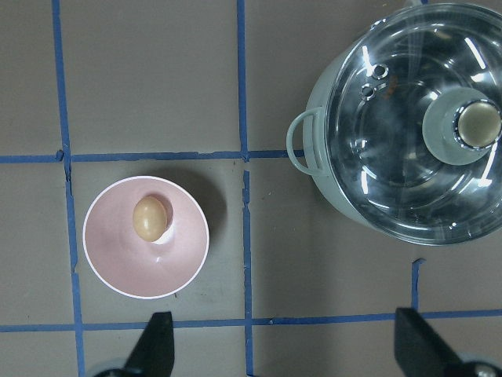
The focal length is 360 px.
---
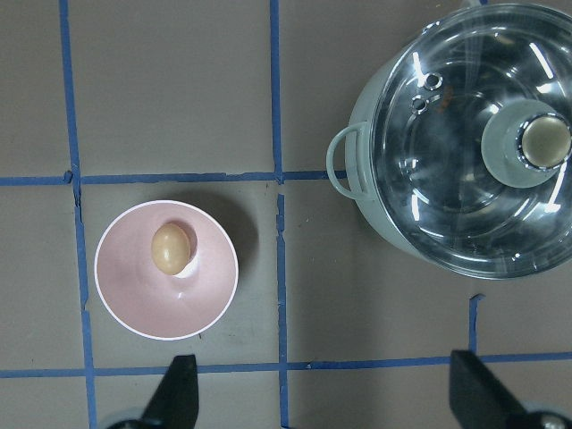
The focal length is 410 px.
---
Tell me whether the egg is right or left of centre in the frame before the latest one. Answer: left
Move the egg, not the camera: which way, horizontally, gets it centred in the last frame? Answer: right
